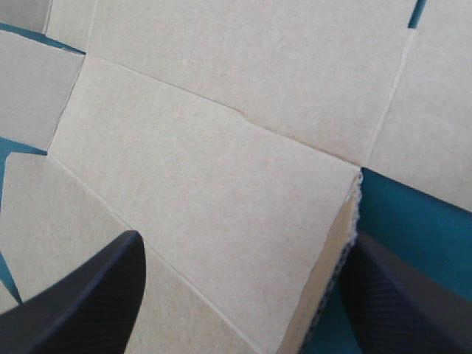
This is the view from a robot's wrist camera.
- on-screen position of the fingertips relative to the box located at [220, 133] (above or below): below
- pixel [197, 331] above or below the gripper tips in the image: below
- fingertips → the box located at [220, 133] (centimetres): 11.6
